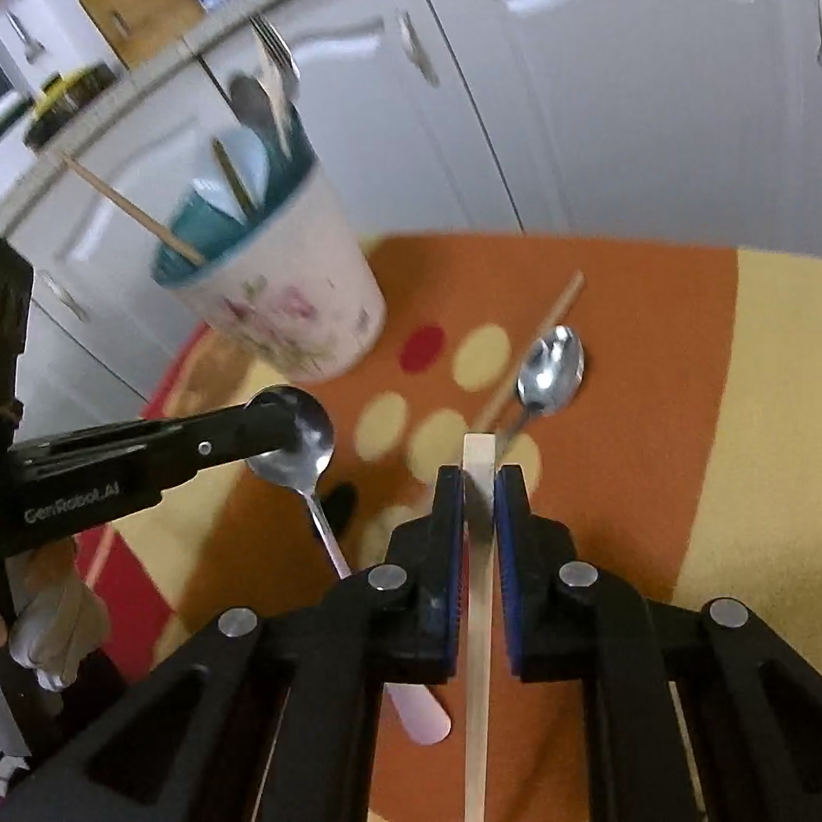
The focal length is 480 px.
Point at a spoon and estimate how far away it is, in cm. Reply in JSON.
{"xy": [548, 381], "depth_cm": 22.6}
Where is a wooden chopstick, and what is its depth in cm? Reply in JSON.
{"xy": [143, 218], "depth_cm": 24.9}
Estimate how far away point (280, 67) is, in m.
0.222
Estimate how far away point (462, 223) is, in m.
0.746
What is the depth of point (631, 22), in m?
0.372
